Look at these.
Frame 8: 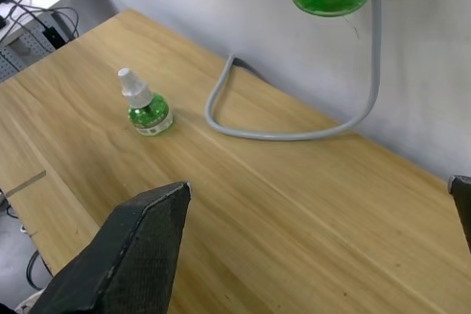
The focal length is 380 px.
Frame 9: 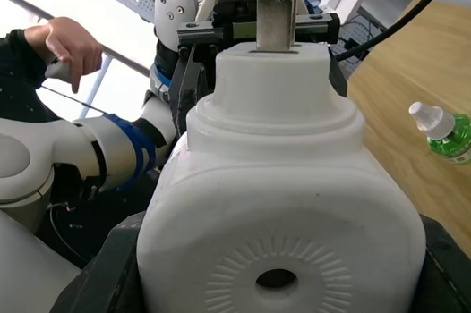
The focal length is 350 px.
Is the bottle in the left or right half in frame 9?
Right.
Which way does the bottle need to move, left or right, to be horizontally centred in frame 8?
Right.
